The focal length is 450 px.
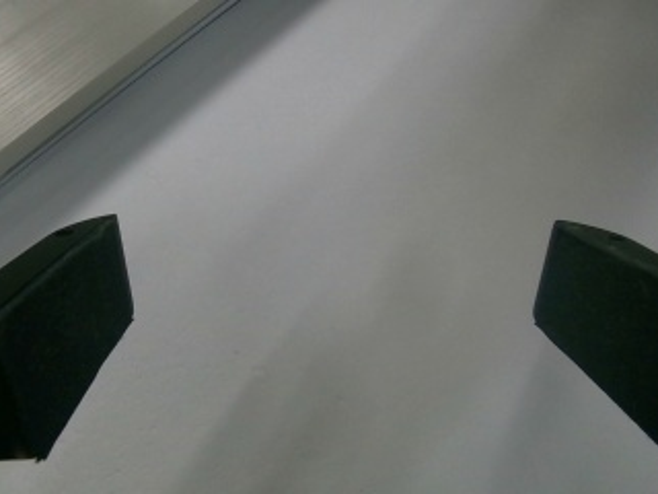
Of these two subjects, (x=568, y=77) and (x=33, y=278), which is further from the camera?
(x=568, y=77)

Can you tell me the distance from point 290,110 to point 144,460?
0.153 metres

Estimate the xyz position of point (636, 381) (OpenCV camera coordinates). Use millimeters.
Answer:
(52, 23, 78)

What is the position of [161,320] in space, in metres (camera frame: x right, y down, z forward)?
(-0.060, 0.026, 0.156)

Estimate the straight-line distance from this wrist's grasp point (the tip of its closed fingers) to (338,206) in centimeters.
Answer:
6.8

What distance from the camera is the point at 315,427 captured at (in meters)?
0.137

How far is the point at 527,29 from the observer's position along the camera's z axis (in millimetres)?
229

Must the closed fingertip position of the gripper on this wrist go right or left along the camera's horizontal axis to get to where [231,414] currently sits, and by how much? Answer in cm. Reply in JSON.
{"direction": "left", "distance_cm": 3.4}

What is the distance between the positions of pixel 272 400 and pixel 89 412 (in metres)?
0.060

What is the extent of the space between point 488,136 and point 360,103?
2.27 inches

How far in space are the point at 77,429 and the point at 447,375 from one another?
0.119 metres

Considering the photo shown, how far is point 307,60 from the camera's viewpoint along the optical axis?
223mm

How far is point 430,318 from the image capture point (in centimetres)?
15.3

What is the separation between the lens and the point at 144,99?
0.214 meters

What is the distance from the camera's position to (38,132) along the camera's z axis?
0.189 meters

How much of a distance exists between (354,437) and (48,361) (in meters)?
0.094

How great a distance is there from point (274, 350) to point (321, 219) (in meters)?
0.055

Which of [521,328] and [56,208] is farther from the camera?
[56,208]

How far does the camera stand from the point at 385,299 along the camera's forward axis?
0.157m

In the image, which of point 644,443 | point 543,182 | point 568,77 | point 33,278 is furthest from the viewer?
point 568,77

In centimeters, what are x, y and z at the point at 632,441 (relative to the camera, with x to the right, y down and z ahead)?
(8.7, 5.6, 13.3)

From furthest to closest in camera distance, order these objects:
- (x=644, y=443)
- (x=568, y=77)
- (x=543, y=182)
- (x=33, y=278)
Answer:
(x=568, y=77), (x=543, y=182), (x=644, y=443), (x=33, y=278)

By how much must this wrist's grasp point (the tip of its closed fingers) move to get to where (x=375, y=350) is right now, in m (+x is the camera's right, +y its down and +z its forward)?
(0.012, 0.032, 0.036)

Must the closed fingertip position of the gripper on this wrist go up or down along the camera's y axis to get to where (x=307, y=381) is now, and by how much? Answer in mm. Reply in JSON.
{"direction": "down", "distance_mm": 41}

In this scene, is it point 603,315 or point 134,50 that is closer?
point 603,315

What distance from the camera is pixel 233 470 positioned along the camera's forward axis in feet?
0.429

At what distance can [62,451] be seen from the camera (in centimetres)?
13.4
